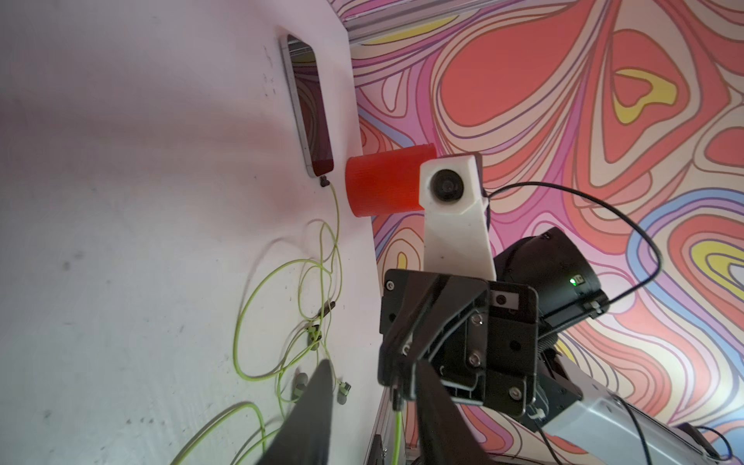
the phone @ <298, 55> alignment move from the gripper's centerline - 0.087 m to the left / 0.120 m up.
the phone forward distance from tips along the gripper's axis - 0.293 m.
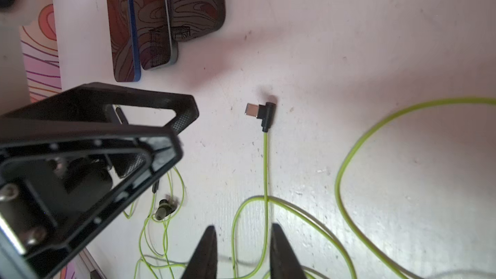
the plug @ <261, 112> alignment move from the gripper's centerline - 0.011 m to the right / 0.008 m up.
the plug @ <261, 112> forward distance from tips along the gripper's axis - 0.087 m.
